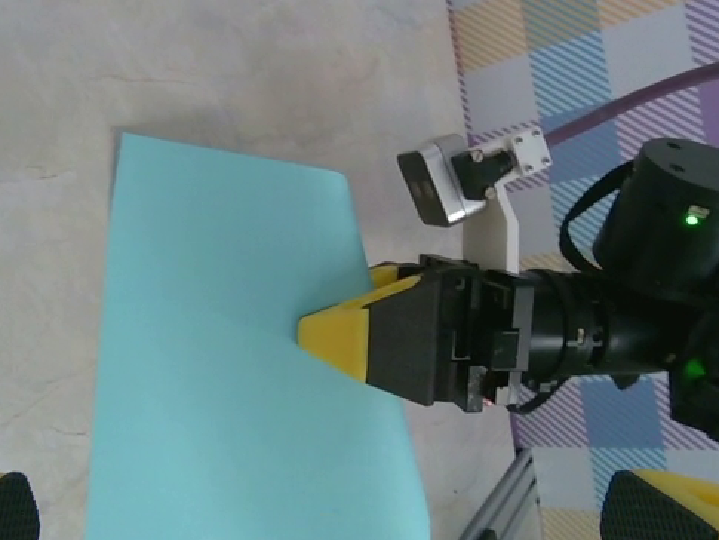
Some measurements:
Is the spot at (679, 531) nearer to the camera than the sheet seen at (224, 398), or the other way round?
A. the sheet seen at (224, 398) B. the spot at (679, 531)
B
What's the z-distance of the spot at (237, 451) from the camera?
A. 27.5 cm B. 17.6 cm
A
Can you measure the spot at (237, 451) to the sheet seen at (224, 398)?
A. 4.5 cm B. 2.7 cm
B
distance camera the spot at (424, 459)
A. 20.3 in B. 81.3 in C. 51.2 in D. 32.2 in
A
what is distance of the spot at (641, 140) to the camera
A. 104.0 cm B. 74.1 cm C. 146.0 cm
B
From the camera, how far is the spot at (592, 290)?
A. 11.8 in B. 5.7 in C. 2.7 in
A
